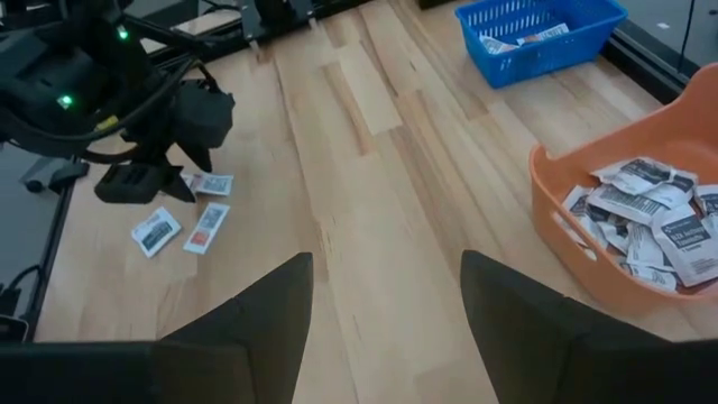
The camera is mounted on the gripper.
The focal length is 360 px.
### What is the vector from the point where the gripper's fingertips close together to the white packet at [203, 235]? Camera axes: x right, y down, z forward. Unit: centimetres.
[-18.7, 1.7, 31.1]

